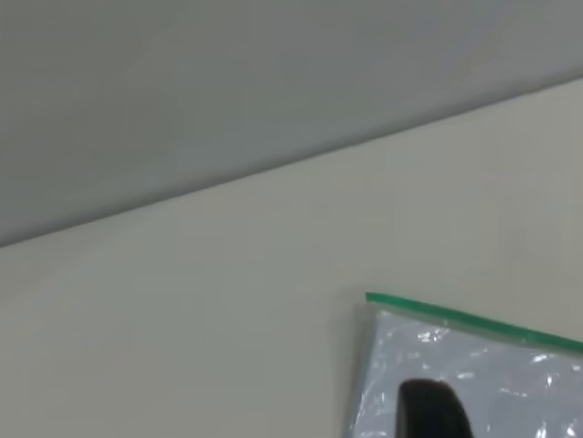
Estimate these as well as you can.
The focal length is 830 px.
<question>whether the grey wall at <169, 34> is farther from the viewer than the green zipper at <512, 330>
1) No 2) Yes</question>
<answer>1) No</answer>
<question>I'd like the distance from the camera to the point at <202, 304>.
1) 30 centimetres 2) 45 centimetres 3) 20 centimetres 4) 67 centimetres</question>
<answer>4) 67 centimetres</answer>
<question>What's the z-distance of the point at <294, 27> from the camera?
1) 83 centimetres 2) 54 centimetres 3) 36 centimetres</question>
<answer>2) 54 centimetres</answer>
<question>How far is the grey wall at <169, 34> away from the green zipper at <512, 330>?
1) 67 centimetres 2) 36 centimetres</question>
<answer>2) 36 centimetres</answer>
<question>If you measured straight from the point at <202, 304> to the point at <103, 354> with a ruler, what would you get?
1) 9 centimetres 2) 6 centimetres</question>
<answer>1) 9 centimetres</answer>
